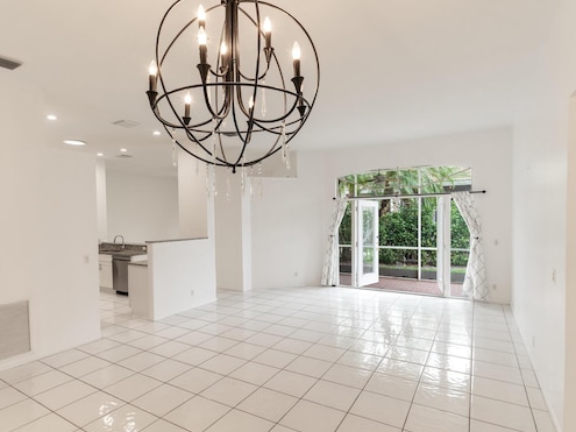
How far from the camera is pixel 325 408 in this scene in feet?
8.78

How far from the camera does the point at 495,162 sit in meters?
6.15

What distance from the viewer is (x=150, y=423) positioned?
2380mm

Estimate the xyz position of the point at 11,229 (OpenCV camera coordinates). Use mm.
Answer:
(-2961, 152, 3293)

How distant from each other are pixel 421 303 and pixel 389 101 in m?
3.70

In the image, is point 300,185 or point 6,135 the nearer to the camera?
point 6,135

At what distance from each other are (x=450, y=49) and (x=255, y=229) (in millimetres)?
4886

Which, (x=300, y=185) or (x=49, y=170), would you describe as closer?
(x=49, y=170)

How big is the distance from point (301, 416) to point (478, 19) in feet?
11.2

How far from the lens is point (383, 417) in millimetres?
2574

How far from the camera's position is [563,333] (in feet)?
7.71

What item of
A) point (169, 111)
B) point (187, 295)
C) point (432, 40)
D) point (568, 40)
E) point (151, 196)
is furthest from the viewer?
point (151, 196)

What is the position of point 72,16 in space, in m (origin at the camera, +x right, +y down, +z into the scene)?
(-1.63, -1.50, 2.43)

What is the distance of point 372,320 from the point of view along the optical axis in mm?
5091

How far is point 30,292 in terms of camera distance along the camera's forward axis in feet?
11.2

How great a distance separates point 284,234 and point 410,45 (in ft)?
15.8

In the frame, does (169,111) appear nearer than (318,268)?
Yes

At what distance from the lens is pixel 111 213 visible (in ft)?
30.2

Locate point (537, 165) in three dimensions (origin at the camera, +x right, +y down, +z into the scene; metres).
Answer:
(2.37, -0.47, 3.35)

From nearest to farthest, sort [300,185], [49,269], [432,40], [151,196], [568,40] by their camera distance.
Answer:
[568,40]
[432,40]
[49,269]
[300,185]
[151,196]

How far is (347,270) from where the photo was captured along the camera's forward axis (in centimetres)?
803

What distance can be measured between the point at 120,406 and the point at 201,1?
10.5 feet

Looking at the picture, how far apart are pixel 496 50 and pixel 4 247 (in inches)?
207
